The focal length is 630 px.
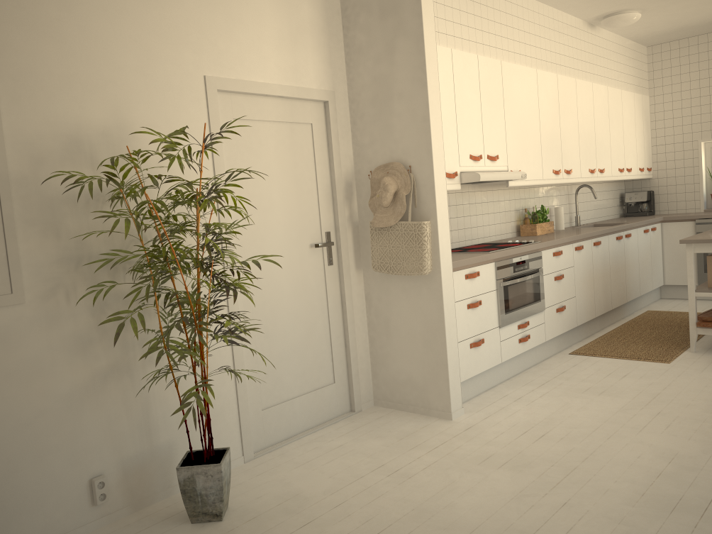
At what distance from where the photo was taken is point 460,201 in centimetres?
495

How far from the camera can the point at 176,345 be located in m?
2.70

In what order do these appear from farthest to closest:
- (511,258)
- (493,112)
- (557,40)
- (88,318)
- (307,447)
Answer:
(557,40)
(493,112)
(511,258)
(307,447)
(88,318)

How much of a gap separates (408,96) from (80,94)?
180 cm

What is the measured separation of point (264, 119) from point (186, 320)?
1.53 metres

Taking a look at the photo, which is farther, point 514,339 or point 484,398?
point 514,339

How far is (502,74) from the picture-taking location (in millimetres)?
4783

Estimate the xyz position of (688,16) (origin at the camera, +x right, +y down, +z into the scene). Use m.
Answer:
(3.27, -2.46, 6.16)

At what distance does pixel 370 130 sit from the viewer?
3.89 meters

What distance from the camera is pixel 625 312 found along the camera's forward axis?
247 inches

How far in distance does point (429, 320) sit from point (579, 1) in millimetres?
3381

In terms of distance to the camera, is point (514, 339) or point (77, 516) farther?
point (514, 339)

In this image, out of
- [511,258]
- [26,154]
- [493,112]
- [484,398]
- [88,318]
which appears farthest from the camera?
[493,112]

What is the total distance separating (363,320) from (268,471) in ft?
3.99

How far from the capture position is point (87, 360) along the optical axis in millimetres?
2732

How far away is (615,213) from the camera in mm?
7467

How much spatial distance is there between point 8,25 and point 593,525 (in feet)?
9.94

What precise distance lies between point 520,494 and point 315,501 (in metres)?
0.90

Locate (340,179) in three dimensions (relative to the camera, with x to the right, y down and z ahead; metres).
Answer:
(-0.10, -0.54, 3.91)

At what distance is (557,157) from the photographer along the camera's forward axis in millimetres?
5506

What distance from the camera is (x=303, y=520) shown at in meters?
2.69

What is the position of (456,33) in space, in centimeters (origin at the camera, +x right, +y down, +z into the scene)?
(69, -161, 432)
